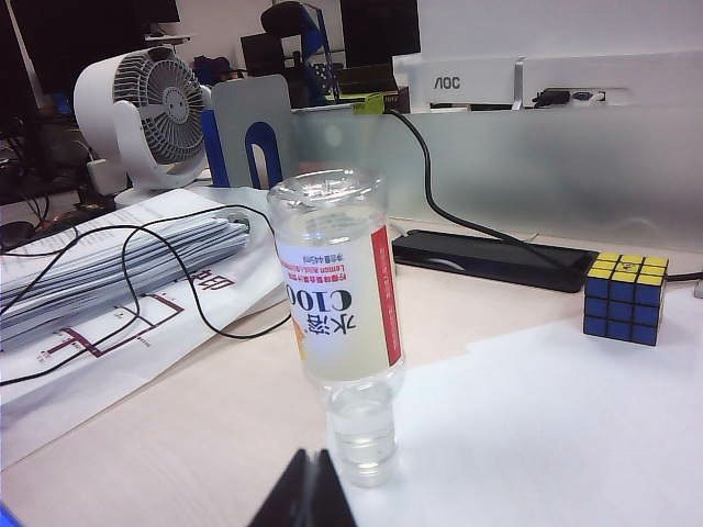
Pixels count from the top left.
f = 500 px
deeper object, pixel (671, 392) vs the frosted divider near (527, 166):
the frosted divider near (527, 166)
pixel (665, 435) distance from viewpoint:
33.6 centimeters
true distance the frosted divider near (527, 166) to pixel (671, 392):
36.2 centimeters
camera depth of pixel (554, 272):
54.6 centimeters
